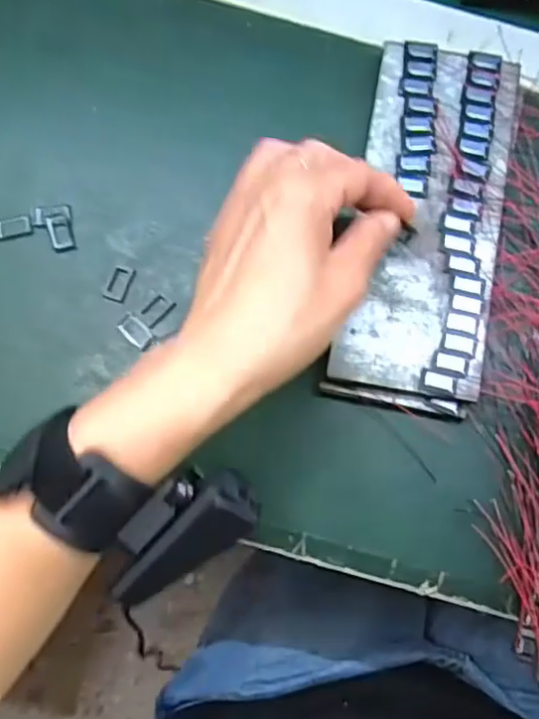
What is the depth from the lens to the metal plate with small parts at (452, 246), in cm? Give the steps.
Opposite edges: (471, 50), (404, 409)
Physical span across the view ≈ 20.5 cm
Apparent span = √((471 - 404)² + (409 - 50)²) = 365 px
Focal length ≈ 620 px
Distance = focal length · physical span / apparent span = 620 · 20.5 / 365 = 34.8 cm
